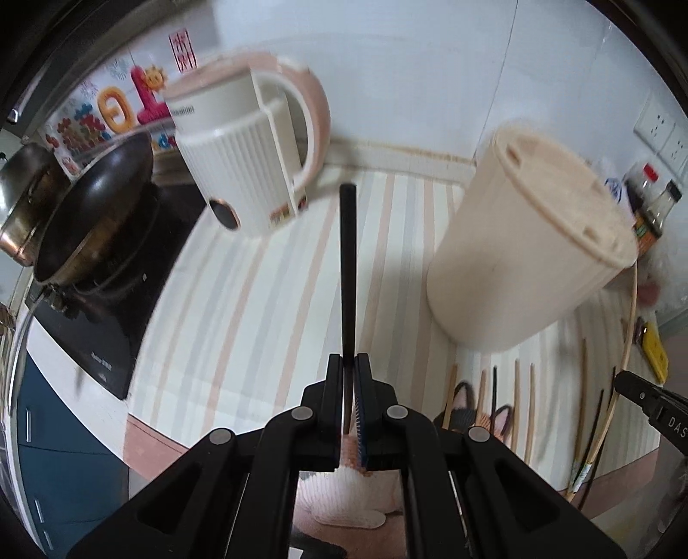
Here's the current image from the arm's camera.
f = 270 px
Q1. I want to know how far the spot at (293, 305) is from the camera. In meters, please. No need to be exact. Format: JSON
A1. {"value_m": 0.29}

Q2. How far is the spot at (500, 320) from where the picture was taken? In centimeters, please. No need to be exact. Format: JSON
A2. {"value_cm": 19}

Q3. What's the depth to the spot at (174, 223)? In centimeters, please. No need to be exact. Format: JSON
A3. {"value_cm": 35}

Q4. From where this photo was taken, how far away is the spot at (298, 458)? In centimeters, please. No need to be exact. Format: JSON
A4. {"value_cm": 6}

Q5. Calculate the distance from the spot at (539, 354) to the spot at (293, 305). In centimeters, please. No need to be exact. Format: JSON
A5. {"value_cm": 30}

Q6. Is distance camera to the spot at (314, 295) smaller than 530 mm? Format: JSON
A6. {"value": true}

